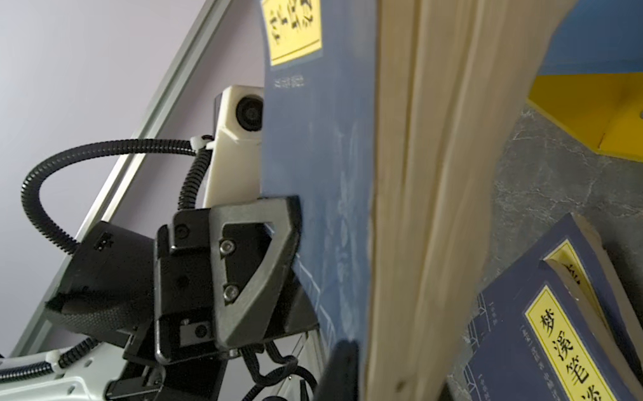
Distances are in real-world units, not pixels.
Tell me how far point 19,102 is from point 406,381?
0.748 meters

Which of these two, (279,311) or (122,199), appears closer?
(279,311)

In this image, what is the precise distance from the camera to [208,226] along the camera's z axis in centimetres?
23.4

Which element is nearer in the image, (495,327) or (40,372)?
(495,327)

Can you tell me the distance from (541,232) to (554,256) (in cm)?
6.4

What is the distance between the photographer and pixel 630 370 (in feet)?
0.860

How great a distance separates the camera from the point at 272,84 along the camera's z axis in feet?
0.536

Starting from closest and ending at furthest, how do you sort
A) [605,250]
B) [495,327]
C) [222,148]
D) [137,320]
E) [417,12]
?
[417,12], [222,148], [137,320], [605,250], [495,327]

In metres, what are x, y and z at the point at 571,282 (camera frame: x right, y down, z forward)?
(0.184, 0.056, 0.306)

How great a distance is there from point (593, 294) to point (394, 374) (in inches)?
11.74

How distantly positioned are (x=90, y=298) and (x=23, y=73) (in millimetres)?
500

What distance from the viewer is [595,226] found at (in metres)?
0.344

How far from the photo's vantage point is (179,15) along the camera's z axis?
2.086 feet

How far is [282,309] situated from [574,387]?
0.197m

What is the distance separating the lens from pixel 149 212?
72.9 centimetres

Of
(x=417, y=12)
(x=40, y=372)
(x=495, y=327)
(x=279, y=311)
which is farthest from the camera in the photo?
(x=40, y=372)

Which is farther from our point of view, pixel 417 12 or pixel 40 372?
pixel 40 372

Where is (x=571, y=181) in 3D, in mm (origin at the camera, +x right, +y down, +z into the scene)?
(238, -16, 382)

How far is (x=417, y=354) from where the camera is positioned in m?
0.069

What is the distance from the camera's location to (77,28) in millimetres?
631

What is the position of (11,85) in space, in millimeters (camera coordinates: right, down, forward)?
(-430, -157, 648)

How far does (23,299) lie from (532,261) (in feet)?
2.408

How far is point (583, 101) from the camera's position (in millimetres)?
341
